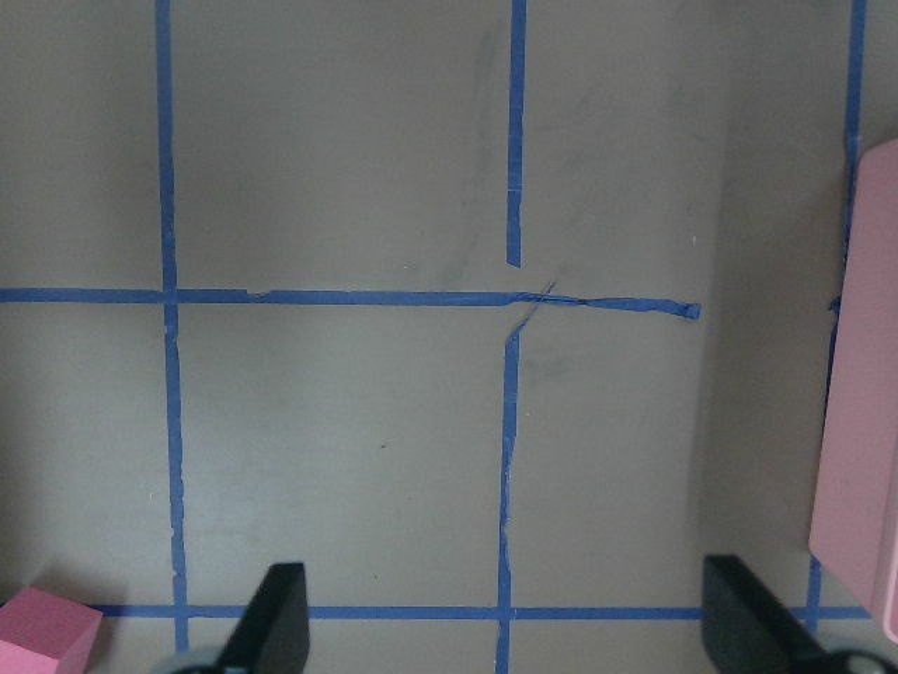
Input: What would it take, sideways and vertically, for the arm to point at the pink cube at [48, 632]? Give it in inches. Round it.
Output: 12 in left, 7 in down
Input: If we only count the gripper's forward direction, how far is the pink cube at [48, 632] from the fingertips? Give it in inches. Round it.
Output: 11 in
